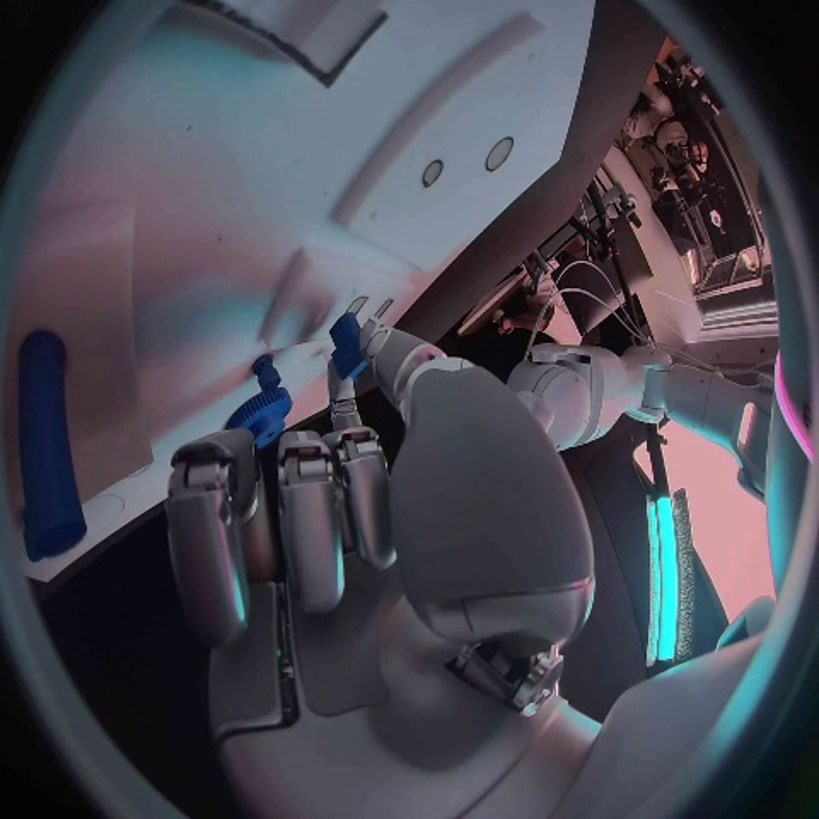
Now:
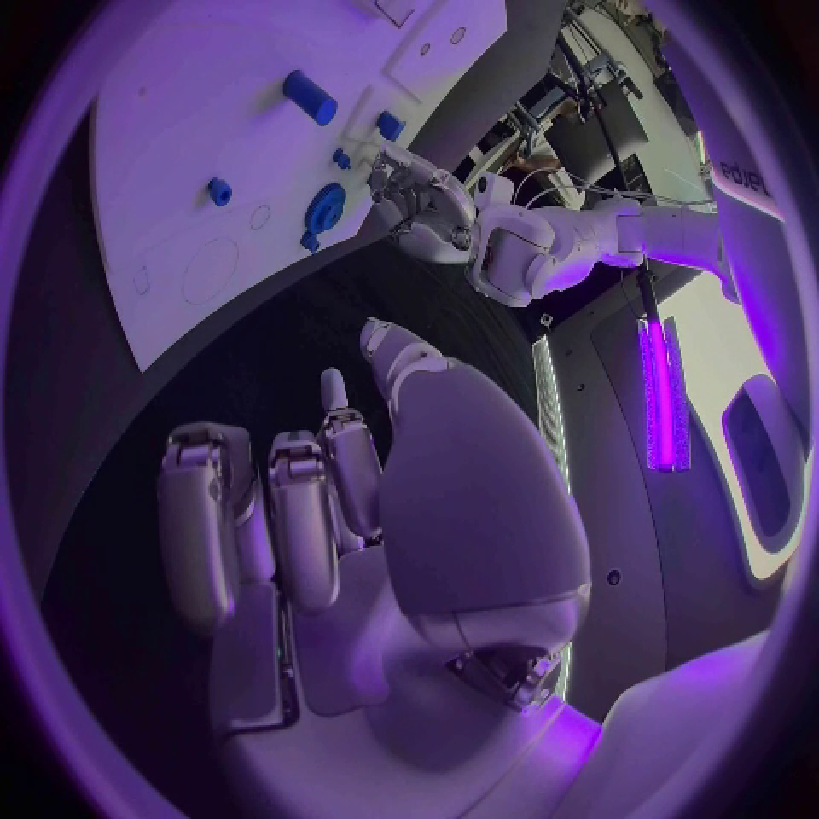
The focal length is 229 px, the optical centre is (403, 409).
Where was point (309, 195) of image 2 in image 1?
[225, 415]
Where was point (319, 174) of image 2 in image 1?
[233, 392]
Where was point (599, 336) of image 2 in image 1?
[592, 472]
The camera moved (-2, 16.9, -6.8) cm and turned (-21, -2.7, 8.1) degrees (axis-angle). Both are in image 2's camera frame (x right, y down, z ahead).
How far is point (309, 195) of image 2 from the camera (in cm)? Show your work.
Match in image 1: (225, 415)
Lens distortion: too large to triangulate
Estimated depth ≈ 21.1 cm
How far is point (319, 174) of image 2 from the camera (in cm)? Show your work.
Match in image 1: (233, 392)
Lens distortion: too large to triangulate
Estimated depth ≈ 19.6 cm
